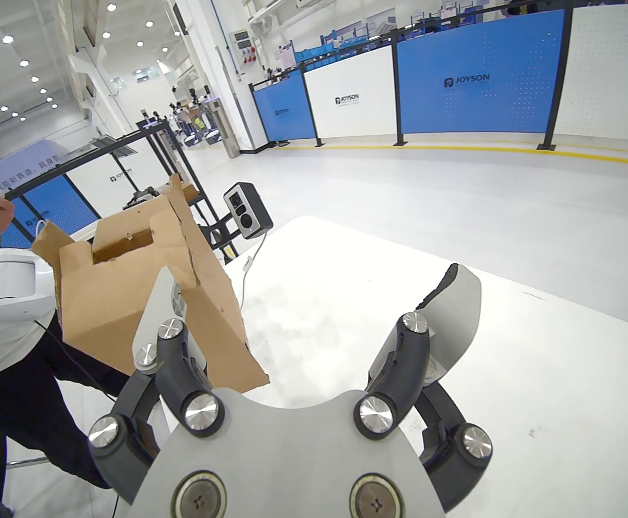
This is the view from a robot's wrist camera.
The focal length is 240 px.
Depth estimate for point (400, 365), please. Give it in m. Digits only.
0.067
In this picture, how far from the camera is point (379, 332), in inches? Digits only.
16.3
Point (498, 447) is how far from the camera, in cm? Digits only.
25.4
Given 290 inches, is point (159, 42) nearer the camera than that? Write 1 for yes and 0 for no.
1
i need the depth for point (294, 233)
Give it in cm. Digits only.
74.7
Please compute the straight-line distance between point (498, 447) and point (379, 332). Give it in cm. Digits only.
20.6
